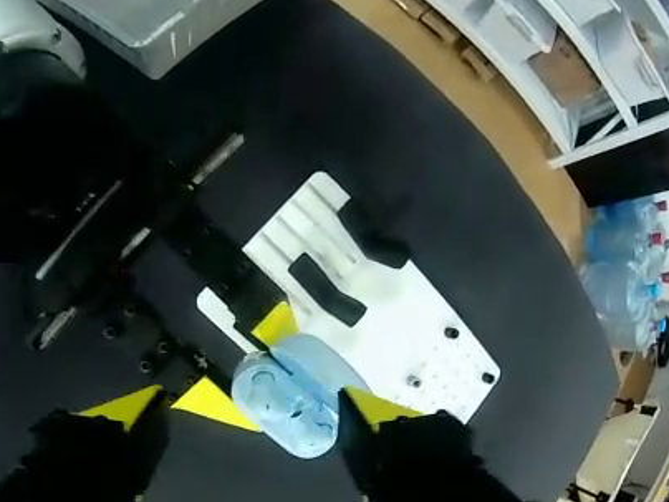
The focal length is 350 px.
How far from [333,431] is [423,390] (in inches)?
9.15

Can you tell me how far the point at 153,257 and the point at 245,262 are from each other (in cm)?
16.8

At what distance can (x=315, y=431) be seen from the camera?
0.11 meters

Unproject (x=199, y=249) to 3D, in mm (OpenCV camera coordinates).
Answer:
(-51, -1, 126)

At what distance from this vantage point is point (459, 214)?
1.156 ft

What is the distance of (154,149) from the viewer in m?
0.26

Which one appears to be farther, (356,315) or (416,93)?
(416,93)

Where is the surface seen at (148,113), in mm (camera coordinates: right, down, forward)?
(-160, -127, 264)

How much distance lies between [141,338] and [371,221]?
20.7 cm

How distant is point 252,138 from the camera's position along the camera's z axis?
291mm

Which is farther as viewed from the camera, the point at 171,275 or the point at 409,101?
the point at 409,101

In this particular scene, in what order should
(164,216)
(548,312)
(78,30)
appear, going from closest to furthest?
1. (164,216)
2. (78,30)
3. (548,312)

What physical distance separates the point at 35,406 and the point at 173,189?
27.2cm

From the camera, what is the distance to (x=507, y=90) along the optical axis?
1459mm

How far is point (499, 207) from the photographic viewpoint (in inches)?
14.69

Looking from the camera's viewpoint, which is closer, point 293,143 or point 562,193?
point 293,143

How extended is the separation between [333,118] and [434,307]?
20.2cm

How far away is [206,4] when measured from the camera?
0.731 ft

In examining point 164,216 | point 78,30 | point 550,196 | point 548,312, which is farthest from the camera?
point 550,196

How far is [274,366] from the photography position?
116 millimetres

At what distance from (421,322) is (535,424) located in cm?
26.8

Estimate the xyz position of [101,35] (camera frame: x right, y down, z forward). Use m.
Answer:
(-0.200, -0.206, 0.224)

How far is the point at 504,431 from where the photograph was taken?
36.0 cm
